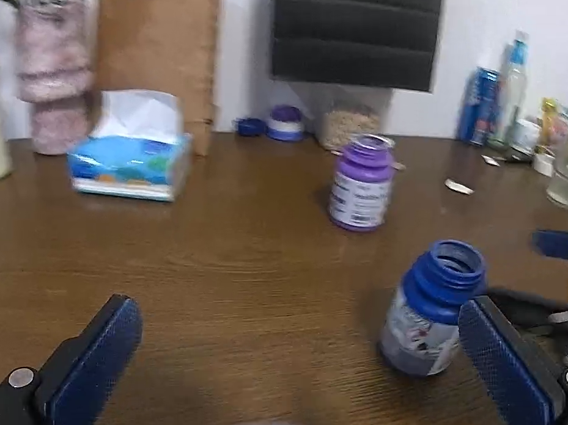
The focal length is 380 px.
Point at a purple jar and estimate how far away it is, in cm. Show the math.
Position in the image: (364, 173)
Opposite edges: (335, 176), (390, 189)
Size in the image = sqrt((390 - 335)^2 + (189 - 176)^2) = 57 px
Actual size: about 6.2 cm
Depth = focal length * actual size / size in the image = 380 * 6.2 / 57 = 41.3 cm
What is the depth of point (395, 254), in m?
0.390
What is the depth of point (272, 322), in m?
0.294
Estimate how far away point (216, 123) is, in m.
0.657
